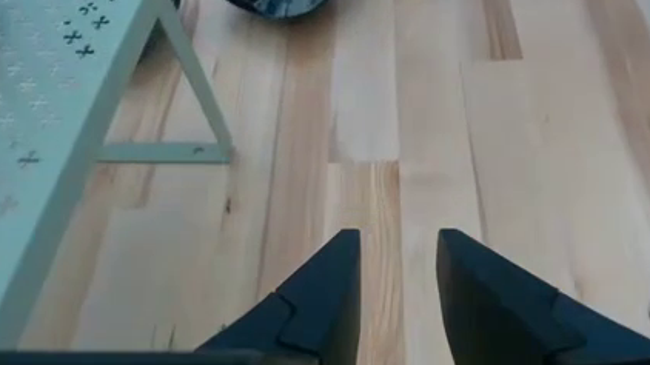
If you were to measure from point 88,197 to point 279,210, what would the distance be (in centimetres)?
12.4

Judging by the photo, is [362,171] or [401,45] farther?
[401,45]

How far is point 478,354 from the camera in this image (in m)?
0.080

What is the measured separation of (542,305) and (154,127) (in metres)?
0.316

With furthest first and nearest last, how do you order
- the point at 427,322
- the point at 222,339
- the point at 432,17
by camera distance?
1. the point at 432,17
2. the point at 427,322
3. the point at 222,339

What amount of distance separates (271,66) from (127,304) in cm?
18.3

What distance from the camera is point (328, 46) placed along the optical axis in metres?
0.362

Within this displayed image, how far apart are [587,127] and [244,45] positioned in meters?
0.246

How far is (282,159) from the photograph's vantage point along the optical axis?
1.035ft

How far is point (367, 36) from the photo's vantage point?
36.3 cm

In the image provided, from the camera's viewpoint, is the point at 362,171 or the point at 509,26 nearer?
the point at 362,171

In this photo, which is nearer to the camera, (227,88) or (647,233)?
(647,233)

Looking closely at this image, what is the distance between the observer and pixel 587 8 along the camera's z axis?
0.348 meters

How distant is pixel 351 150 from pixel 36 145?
0.602 ft

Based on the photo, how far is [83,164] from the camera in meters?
0.169

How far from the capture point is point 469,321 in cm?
8.4

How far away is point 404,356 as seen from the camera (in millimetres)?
244

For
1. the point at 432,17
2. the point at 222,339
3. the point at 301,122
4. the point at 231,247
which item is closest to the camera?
the point at 222,339

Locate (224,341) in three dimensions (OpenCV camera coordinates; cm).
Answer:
(-1.2, 1.9, 6.3)

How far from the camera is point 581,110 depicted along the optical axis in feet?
0.995

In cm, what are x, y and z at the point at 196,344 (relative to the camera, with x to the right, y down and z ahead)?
(-6.5, 8.3, 26.3)

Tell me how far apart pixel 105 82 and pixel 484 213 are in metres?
0.200

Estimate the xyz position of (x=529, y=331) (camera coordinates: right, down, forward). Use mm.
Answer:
(26, 19, 63)
